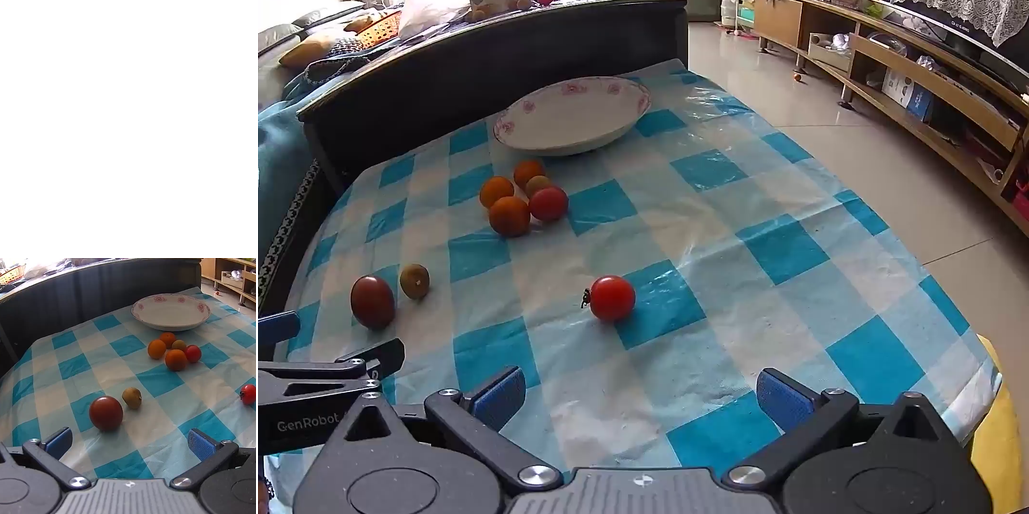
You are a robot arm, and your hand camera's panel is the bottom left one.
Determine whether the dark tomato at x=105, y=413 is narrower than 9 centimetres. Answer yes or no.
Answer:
Yes.
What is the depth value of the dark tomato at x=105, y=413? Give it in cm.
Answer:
Its depth is about 20.0 centimetres.
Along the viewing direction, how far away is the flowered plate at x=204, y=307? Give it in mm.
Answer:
Roughly 364 millimetres from the viewpoint.
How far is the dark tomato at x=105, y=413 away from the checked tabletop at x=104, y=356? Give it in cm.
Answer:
roughly 15.7 centimetres
